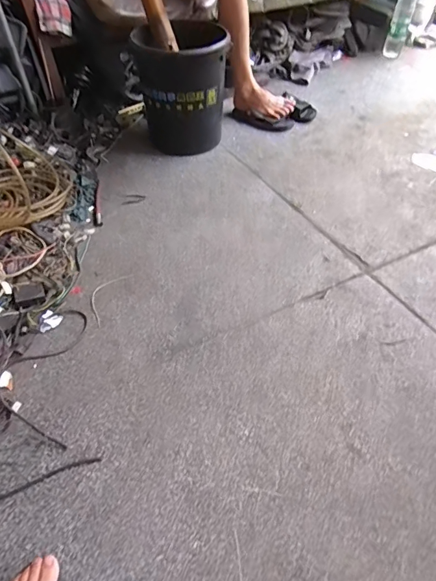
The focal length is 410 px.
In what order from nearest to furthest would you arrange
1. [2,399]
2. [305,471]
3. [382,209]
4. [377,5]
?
1. [305,471]
2. [2,399]
3. [382,209]
4. [377,5]

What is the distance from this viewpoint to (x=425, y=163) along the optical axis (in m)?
1.473

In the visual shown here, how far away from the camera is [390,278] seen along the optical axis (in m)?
1.088

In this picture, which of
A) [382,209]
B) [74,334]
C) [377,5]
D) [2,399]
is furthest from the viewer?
[377,5]

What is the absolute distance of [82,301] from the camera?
102.6 centimetres

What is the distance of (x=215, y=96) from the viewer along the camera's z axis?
4.669ft

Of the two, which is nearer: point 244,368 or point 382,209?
point 244,368

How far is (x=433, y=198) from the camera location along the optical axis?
1.342 meters

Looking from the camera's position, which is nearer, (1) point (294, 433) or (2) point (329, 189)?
(1) point (294, 433)

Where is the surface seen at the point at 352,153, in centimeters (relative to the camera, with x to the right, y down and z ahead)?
(49.9, -50.9, 152.2)

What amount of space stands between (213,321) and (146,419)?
27.8cm

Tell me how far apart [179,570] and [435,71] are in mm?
2568

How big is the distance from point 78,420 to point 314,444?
0.465 meters

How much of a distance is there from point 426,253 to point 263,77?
128.3 centimetres

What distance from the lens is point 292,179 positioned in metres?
1.392

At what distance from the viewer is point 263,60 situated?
203.5 cm

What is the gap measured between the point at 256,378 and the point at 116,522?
14.75 inches

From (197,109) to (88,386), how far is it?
3.277ft

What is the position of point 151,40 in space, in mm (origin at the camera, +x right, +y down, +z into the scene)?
(-232, -872, 1431)

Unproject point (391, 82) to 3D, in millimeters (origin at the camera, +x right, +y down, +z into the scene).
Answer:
(867, -1042, 2052)

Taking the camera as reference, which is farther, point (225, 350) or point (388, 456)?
point (225, 350)

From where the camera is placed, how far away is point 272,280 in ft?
3.526

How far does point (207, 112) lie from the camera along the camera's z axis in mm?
1421
